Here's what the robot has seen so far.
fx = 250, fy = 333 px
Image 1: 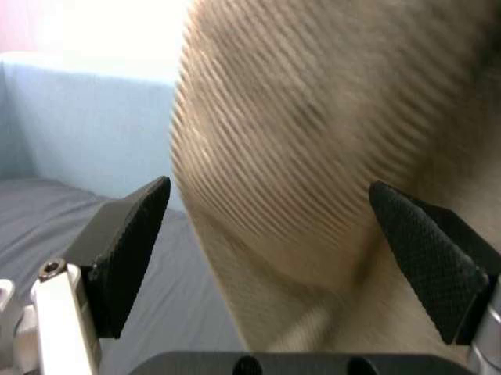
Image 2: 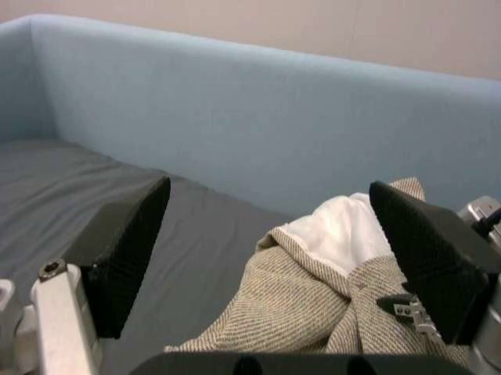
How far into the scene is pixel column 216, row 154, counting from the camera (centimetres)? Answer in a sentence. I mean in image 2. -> It's roughly 85.6 centimeters from the lens.
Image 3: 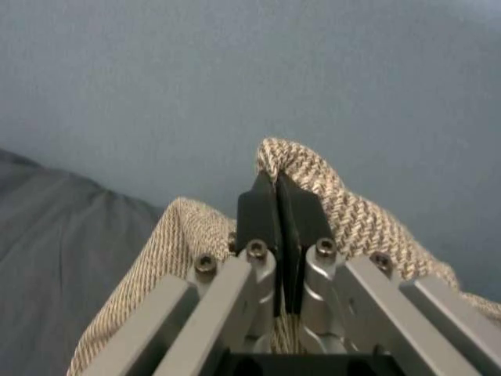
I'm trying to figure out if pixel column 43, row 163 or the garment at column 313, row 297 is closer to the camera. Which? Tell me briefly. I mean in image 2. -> the garment at column 313, row 297
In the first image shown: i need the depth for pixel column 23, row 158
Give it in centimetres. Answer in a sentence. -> I'd say 100.3 centimeters.
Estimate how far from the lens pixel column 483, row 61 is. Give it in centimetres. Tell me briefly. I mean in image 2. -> Roughly 71.7 centimeters from the viewpoint.
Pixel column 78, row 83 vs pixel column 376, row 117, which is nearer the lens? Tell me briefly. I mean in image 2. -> Going with pixel column 376, row 117.
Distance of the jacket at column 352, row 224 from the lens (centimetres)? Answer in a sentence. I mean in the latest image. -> The jacket at column 352, row 224 sits about 13.2 centimeters away.
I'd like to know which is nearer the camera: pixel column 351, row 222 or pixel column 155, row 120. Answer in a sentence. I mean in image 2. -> Pixel column 351, row 222 is nearer.
